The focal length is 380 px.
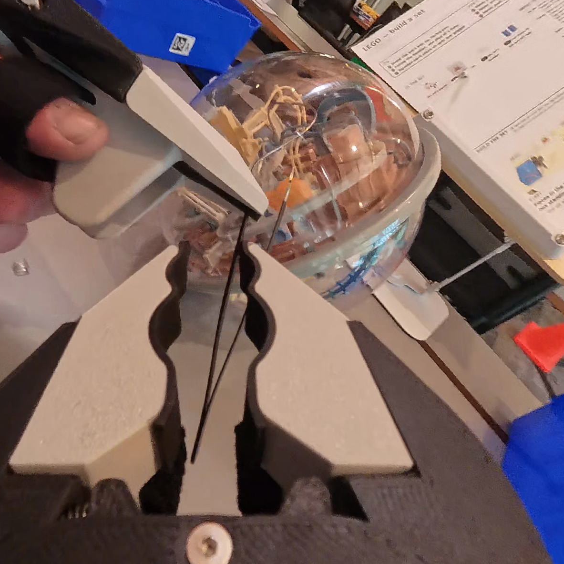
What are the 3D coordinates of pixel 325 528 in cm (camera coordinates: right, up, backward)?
(0.5, -3.3, -5.3)

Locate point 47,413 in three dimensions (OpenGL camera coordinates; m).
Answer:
(-0.043, -0.024, -0.064)

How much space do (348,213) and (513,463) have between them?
0.373 m

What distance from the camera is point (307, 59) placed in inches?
9.95

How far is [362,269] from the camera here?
24.3 cm

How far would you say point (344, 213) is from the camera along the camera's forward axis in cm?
22.0

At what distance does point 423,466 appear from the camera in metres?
0.068

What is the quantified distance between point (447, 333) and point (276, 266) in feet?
1.747

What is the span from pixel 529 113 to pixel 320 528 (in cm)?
57.1

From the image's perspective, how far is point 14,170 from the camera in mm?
130

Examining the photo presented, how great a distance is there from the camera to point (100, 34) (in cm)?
11.3

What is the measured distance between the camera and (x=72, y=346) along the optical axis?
0.079 m

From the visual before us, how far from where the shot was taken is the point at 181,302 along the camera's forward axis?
0.312 metres

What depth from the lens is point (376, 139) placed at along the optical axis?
233 mm

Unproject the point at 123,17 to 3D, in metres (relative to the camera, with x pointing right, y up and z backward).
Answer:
(-0.216, 0.359, -0.489)

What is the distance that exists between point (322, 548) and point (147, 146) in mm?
127
